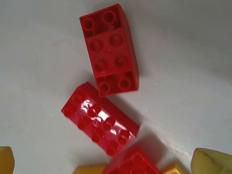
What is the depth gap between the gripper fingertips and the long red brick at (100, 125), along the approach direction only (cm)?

6 centimetres forward.

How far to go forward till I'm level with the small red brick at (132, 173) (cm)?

Roughly 4 centimetres ahead of the tips.

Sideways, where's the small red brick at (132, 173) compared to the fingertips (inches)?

1 inch right, approximately.

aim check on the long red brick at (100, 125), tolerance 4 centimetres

Yes.

